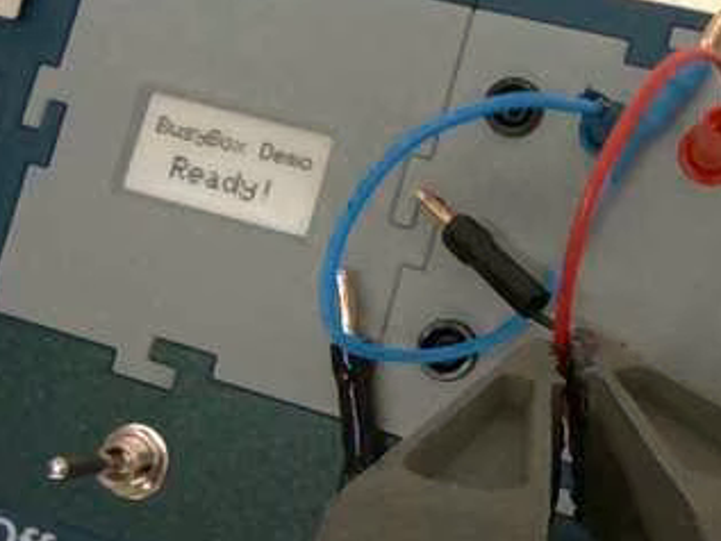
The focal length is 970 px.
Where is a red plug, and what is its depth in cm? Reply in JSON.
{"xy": [708, 146], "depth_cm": 20.6}
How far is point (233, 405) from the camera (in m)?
0.22
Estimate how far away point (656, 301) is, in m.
0.21
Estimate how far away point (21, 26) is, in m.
0.24
